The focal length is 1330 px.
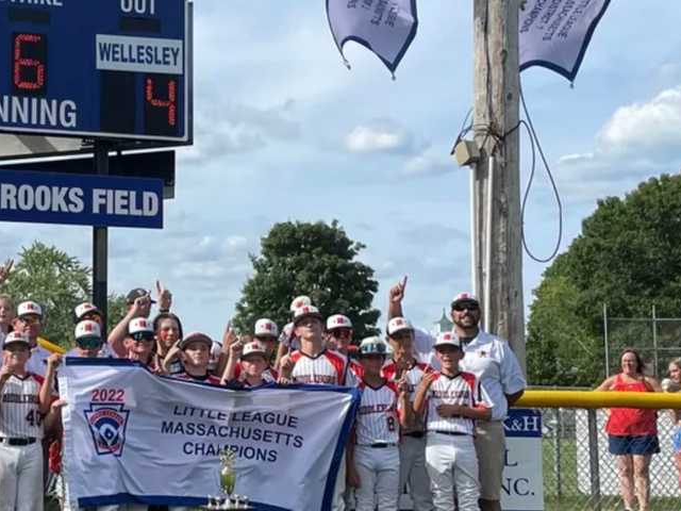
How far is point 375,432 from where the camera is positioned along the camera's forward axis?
9612 mm

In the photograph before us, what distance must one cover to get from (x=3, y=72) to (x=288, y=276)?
145ft

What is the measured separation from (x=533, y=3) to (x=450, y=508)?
4.27 meters

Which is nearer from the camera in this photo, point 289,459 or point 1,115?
point 289,459

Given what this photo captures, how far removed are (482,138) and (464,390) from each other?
7.06ft

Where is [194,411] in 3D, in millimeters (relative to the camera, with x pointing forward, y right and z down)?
(9726, -1070, 1140)

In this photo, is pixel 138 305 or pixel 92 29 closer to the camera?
pixel 138 305

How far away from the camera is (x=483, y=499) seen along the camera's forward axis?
388 inches

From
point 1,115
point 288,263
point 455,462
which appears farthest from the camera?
point 288,263

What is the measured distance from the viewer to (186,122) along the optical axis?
43.2 feet

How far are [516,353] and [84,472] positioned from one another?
348 centimetres

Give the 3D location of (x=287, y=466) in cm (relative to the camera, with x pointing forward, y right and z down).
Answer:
(987, -39, 157)

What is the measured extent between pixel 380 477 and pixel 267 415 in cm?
96

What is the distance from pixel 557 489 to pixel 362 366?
7.36 ft

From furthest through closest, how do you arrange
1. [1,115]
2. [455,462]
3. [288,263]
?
[288,263] → [1,115] → [455,462]

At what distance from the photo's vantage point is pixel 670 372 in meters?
12.9

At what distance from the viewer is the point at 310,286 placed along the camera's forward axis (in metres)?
55.2

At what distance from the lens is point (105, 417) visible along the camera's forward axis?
374 inches

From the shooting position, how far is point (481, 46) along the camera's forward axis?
10.6 m

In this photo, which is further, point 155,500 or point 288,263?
point 288,263

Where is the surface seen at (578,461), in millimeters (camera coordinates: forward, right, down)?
(10930, 1950, 1689)

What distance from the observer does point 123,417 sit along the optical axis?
9.58 m

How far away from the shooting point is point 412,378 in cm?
978
